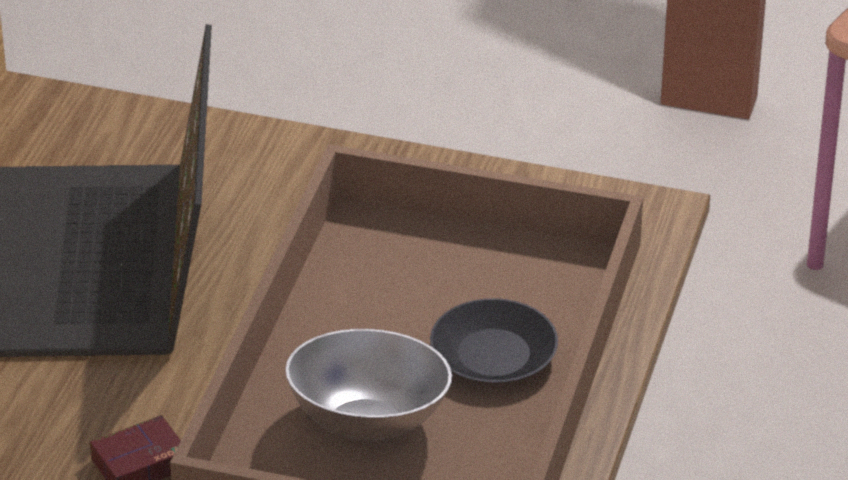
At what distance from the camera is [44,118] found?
12.785 feet

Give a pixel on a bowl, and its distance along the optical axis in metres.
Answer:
[368, 382], 3.467 metres

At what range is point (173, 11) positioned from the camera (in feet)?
18.085

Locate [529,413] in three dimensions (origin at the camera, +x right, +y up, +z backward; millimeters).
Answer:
(121, -199, -3449)

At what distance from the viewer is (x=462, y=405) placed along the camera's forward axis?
345.9 cm

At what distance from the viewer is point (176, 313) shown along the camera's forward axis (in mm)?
3491

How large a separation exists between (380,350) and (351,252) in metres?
0.237

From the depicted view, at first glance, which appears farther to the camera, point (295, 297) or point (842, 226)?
point (842, 226)

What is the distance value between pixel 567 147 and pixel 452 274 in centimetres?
157.4

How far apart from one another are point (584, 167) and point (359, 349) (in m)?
1.729

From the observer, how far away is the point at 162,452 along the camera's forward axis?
11.018ft

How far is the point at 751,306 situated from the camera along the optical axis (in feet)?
15.938

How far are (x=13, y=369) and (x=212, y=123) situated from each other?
52.6cm

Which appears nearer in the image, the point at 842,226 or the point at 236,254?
the point at 236,254

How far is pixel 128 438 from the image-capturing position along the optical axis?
337.6 centimetres

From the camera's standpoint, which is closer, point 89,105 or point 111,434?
point 111,434

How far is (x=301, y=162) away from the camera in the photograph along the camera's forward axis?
3.824 metres

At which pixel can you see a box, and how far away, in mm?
[136,451], 3360 mm

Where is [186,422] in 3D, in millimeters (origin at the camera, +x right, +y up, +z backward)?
(-272, -209, -3440)
